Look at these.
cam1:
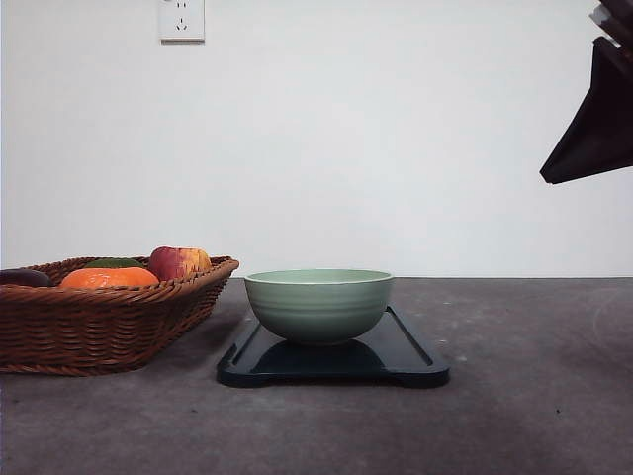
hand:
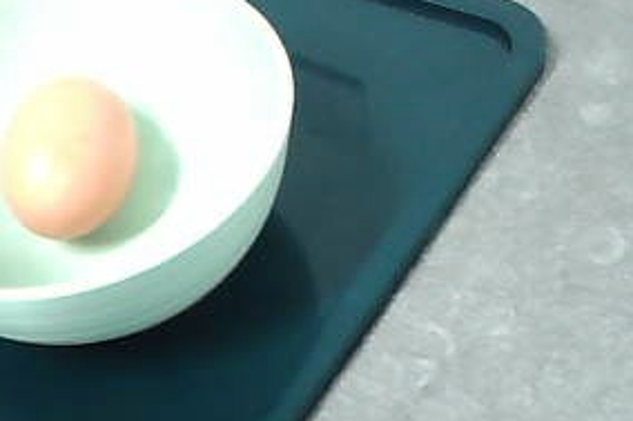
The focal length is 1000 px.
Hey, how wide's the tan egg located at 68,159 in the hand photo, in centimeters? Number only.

4.5

